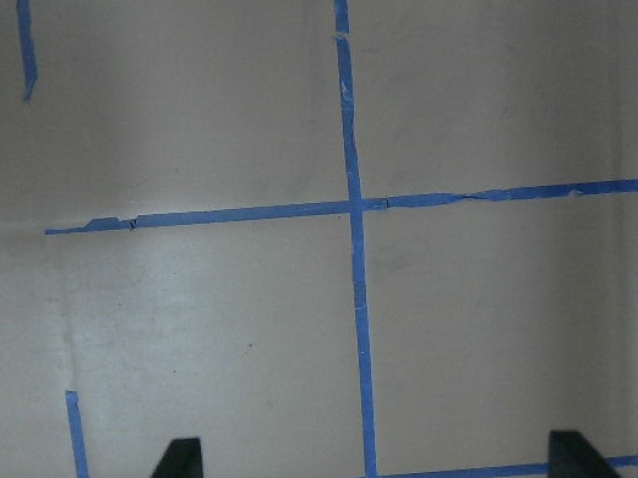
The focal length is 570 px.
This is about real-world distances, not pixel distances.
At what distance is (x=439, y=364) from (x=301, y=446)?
0.448 ft

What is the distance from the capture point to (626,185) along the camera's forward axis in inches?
18.02

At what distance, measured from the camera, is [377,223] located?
461 mm

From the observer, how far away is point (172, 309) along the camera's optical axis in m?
0.471

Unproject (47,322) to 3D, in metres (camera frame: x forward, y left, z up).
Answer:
(0.472, 0.223, -0.069)

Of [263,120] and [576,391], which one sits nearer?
[263,120]

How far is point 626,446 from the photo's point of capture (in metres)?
0.488

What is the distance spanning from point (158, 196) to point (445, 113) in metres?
0.237

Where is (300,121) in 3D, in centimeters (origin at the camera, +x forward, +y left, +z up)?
(45.0, 1.4, 9.3)

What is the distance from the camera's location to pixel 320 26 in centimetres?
44.0

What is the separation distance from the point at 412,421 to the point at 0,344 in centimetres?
35.0

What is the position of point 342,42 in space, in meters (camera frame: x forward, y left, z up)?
(0.442, -0.018, 0.153)

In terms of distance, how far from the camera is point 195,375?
1.570 ft

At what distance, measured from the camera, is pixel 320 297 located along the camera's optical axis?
0.470m

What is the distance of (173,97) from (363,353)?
0.846 feet

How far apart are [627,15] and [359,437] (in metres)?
0.405

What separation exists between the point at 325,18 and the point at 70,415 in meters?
0.386

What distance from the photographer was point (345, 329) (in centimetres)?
47.3

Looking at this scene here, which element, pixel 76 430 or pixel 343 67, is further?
pixel 76 430

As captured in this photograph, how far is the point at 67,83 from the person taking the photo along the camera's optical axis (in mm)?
446

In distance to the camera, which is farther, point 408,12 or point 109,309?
point 109,309
